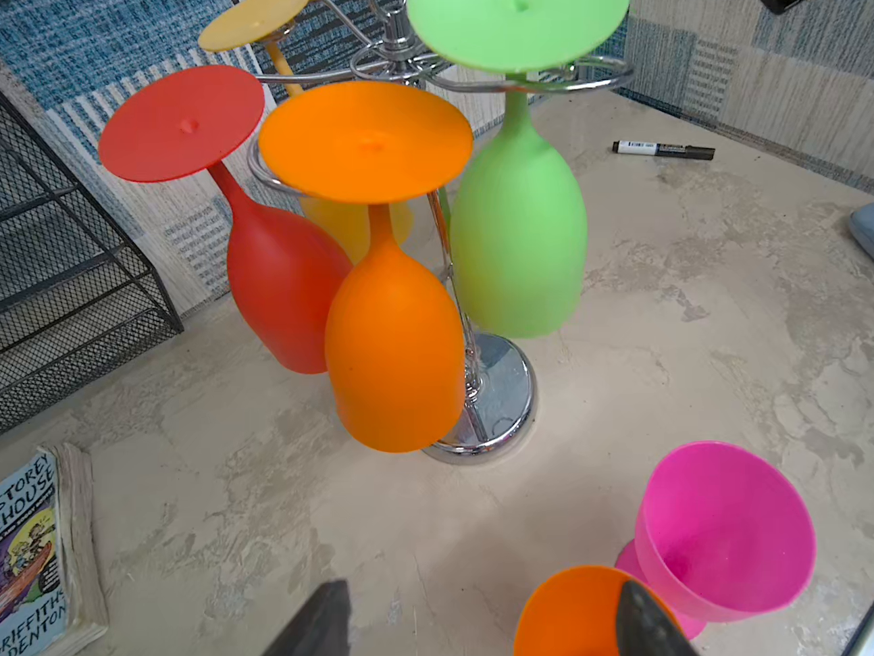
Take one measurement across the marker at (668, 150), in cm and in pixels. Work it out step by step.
True size ~ 14.6 cm
Endpoints: (613, 146), (714, 154)
Size in pixels = sqrt((714 - 613)**2 + (154 - 146)**2) = 101 px
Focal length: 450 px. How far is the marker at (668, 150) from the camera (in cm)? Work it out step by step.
Distance = focal length * true size / size in pixels = 450 * 14.6 / 101 = 65.0 cm
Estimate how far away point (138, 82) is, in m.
0.469
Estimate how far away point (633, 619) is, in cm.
8.8
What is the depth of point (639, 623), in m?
0.085
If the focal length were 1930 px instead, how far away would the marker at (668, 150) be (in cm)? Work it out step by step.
Distance = focal length * true size / size in pixels = 1930 * 14.6 / 101 = 279.0 cm
